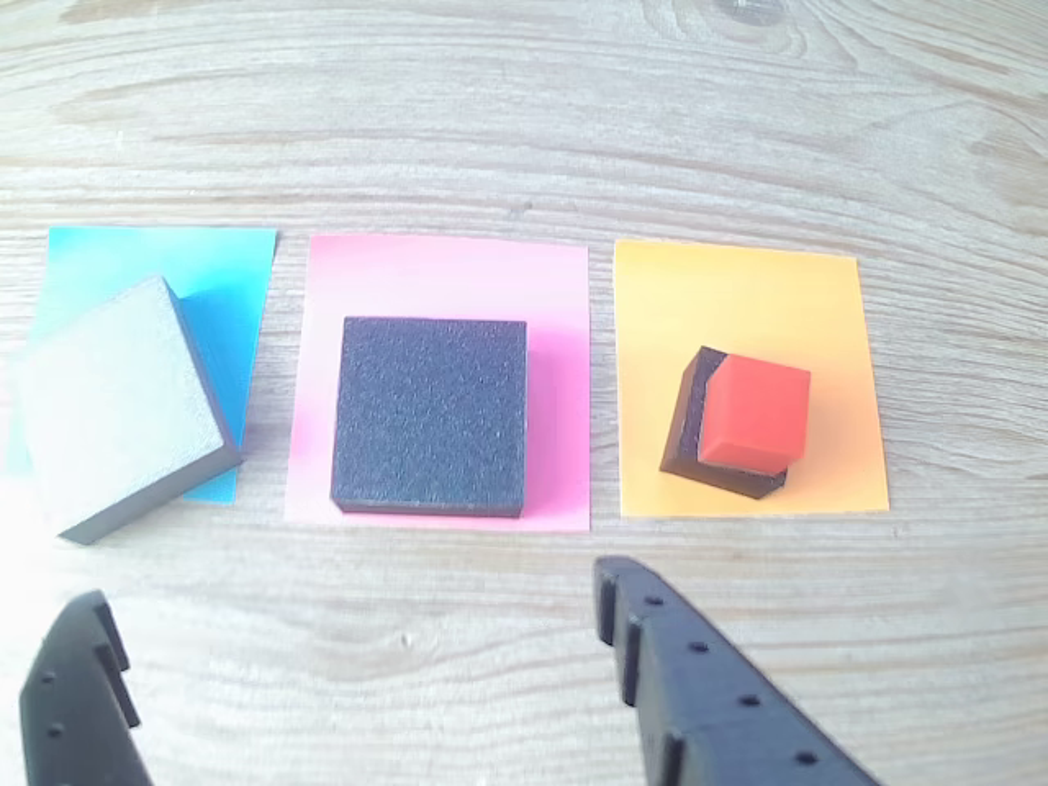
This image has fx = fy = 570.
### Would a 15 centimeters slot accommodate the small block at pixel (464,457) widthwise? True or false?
true

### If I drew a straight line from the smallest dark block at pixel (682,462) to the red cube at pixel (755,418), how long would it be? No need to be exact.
around 4 centimeters

